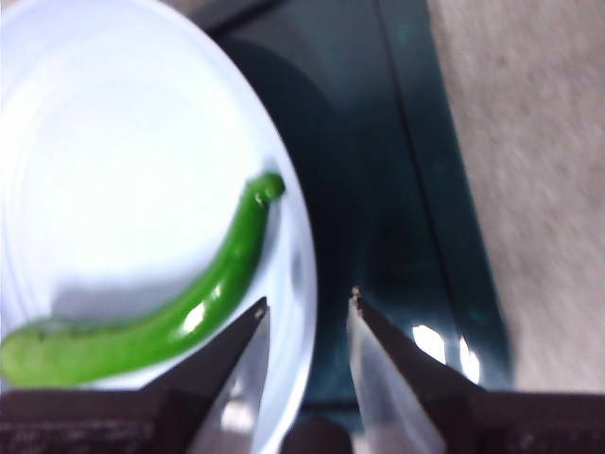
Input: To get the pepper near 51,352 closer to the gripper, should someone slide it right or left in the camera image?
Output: right
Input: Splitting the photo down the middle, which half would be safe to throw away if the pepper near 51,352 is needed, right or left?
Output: right
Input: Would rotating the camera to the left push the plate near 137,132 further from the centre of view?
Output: no
